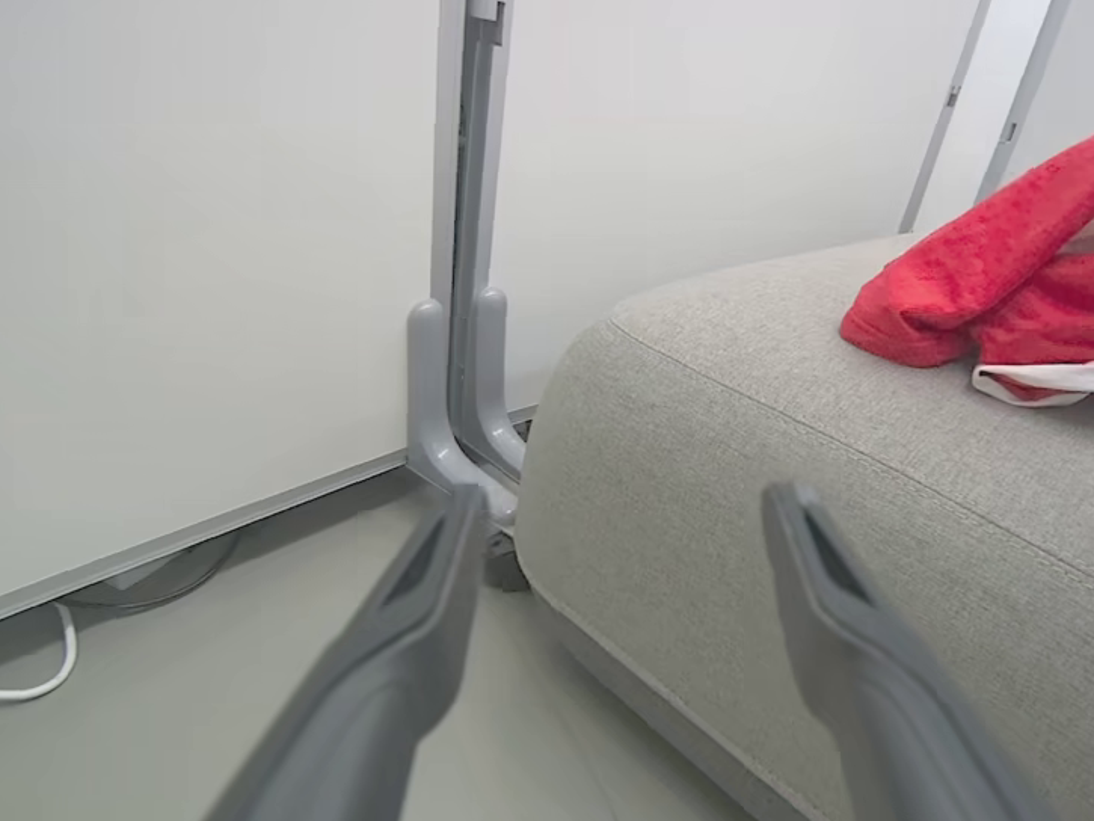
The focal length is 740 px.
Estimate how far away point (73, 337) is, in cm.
49.3
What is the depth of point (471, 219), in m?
0.71
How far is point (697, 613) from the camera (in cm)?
46.1
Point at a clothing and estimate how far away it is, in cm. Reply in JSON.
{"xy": [1069, 261], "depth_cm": 39.3}
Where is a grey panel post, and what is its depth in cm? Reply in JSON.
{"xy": [467, 233], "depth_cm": 71.8}
